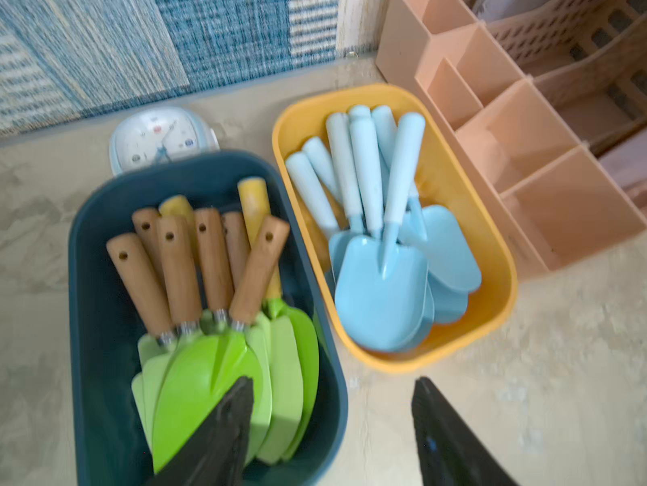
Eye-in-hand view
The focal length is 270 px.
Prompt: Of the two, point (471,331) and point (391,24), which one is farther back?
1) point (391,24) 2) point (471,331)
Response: 1)

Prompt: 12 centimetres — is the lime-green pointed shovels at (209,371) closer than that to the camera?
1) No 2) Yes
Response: 1)

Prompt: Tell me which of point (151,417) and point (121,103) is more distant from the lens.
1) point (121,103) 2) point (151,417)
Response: 1)

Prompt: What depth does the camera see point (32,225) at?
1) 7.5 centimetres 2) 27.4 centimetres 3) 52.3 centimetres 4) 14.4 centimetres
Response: 2)

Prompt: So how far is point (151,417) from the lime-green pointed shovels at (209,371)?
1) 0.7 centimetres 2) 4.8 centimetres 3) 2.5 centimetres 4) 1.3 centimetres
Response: 2)

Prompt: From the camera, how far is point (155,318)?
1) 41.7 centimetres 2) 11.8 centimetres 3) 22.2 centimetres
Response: 3)

